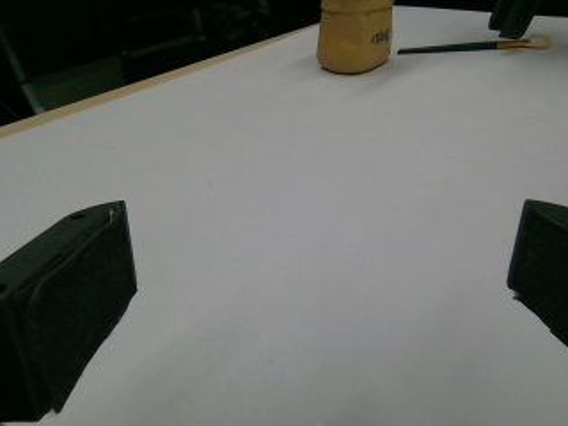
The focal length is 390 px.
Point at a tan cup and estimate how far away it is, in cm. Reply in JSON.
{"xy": [355, 20], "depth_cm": 37.7}
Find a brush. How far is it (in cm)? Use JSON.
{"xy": [536, 41], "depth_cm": 44.2}
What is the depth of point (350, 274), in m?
0.188
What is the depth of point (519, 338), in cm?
15.3
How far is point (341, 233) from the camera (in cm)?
21.3
